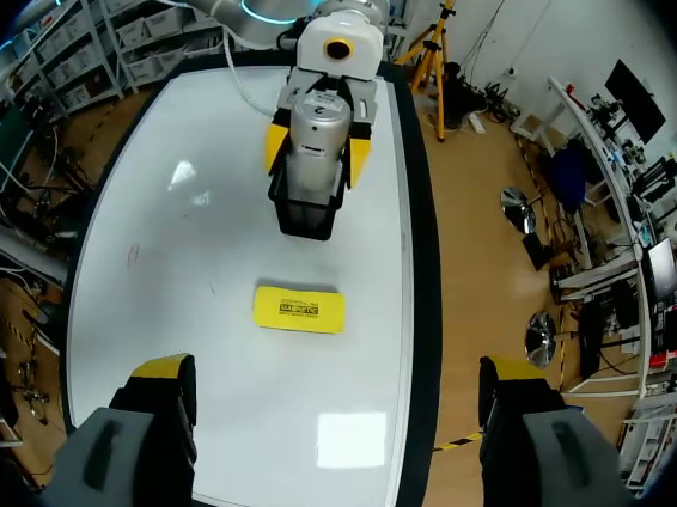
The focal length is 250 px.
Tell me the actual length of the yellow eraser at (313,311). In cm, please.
10.8 cm, roughly.
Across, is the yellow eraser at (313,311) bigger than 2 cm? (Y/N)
Y
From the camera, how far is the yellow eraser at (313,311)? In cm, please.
29.0 cm from the camera.
